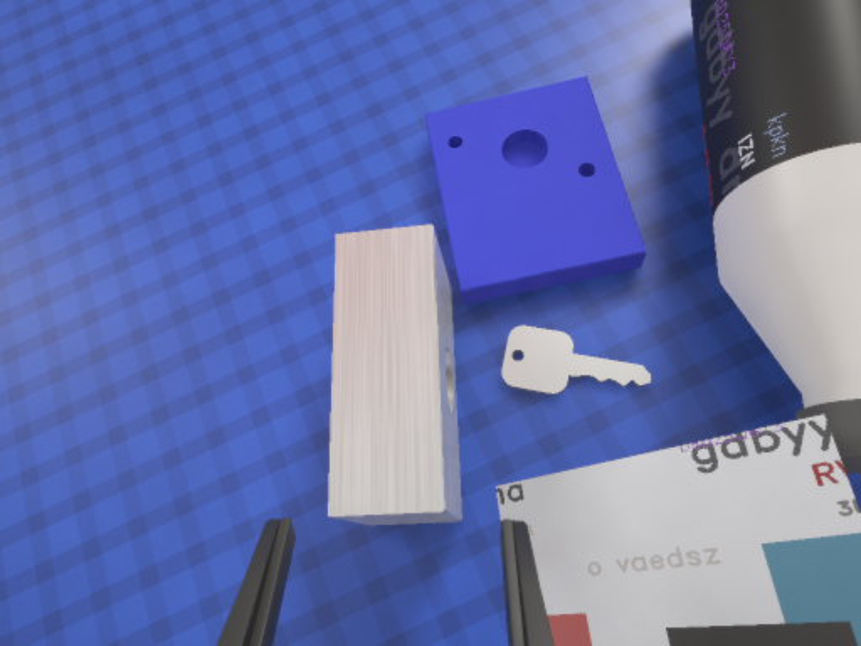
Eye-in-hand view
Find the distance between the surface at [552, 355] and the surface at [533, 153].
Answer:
approximately 7.6 cm
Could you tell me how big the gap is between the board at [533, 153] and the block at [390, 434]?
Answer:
approximately 0.3 cm
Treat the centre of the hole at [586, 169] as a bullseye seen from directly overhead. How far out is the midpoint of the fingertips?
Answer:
approximately 12.9 cm
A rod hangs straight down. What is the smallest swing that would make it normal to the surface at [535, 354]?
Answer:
approximately 0°
